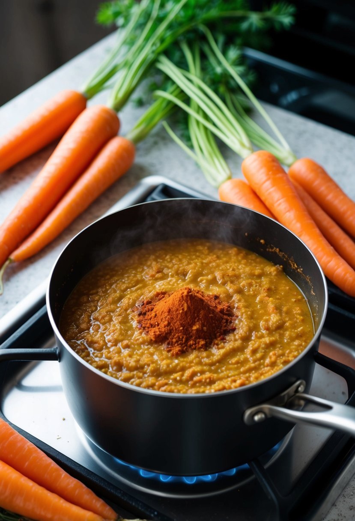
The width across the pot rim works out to 7 in.
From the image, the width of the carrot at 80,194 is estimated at 1 in.
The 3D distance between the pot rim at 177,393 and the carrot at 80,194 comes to 13 in.
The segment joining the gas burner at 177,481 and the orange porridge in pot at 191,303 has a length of 5 in.
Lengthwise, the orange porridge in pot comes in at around 8 in.
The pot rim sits 21 in from the camera.
